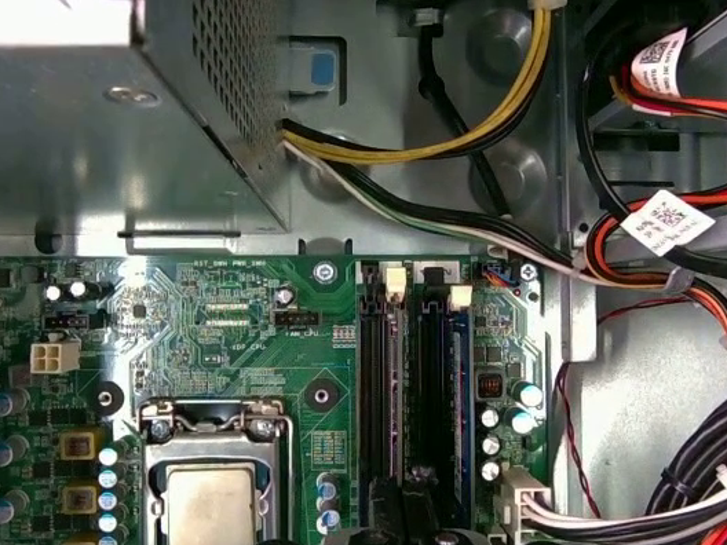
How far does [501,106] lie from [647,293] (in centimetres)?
10.9

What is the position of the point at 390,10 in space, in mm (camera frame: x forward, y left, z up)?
(211, -10, 100)

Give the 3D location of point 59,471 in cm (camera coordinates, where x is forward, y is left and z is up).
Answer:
(18.4, 10.4, -6.8)

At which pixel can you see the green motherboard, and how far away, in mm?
(241, 314), 192 mm

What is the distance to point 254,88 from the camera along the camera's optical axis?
12.4 centimetres

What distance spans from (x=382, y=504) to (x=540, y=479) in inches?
3.59

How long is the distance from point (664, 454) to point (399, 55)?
0.187 metres

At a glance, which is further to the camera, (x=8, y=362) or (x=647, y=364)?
(x=647, y=364)

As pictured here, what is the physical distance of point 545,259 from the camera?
0.614 feet

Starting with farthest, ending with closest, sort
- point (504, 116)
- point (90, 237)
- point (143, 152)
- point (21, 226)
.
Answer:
point (90, 237) > point (21, 226) > point (504, 116) > point (143, 152)

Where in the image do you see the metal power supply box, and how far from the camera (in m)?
(64, 130), 0.078 m

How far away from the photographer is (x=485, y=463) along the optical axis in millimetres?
181

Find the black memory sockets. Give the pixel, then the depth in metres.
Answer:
[386,377], 0.186 metres

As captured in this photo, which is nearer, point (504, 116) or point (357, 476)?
point (504, 116)

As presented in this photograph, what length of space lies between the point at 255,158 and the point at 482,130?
0.067m

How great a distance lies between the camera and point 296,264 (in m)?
0.193

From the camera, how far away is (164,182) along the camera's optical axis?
0.115m

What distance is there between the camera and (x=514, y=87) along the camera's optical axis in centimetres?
14.7

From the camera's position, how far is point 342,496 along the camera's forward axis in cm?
18.9

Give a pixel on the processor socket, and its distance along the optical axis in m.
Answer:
[208, 507], 0.182 m

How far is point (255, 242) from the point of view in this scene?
19.9cm
